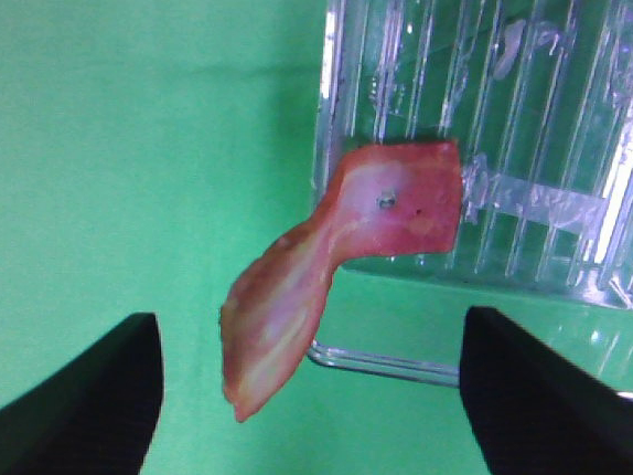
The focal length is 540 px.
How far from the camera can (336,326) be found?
9.00 inches

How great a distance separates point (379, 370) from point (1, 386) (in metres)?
0.196

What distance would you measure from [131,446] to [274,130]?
123 mm

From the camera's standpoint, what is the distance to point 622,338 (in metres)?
0.215

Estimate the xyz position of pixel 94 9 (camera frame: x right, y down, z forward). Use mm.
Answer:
(-78, -80, 187)

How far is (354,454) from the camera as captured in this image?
10.10 inches

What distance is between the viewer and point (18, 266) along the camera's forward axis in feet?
0.775

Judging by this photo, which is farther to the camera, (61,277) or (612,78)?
(61,277)

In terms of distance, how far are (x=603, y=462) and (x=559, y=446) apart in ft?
0.041

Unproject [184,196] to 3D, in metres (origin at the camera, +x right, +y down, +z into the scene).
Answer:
(-0.052, -0.016, 0.213)

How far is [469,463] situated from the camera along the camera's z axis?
0.821ft

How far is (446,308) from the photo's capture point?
0.219 m

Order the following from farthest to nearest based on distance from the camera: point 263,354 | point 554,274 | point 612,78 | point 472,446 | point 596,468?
point 472,446
point 554,274
point 612,78
point 263,354
point 596,468

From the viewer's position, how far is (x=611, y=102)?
0.588 feet

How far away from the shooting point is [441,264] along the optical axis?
209 mm

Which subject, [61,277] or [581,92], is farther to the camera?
[61,277]

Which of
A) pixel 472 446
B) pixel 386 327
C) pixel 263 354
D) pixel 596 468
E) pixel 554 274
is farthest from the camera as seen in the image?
pixel 472 446

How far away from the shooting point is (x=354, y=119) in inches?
7.52

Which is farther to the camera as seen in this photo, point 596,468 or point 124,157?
point 124,157

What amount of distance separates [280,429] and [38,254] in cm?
13.2

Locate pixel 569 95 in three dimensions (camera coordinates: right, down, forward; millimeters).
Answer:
(83, -47, 179)

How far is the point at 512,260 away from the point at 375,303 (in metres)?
0.055
